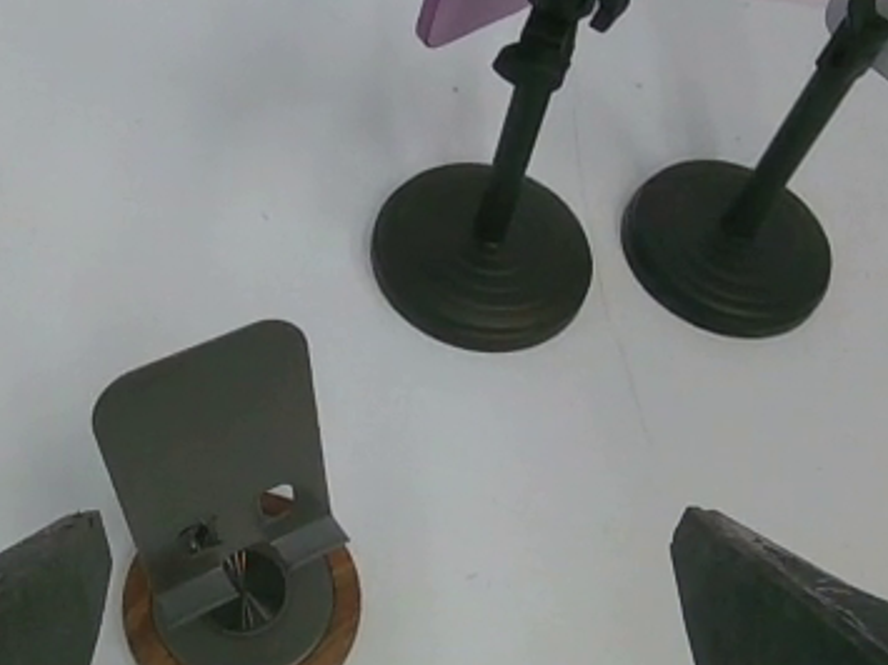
Operator: quick check: gripper to the left of the phone stand at pixel (724, 243)?
Robot: yes
Operator: Based on the image, should the gripper go left or right to approach the purple phone?
Robot: right
Operator: Take the purple phone as the reference point: in the frame, is the phone stand at pixel (724, 243) up or down from it?
Robot: down
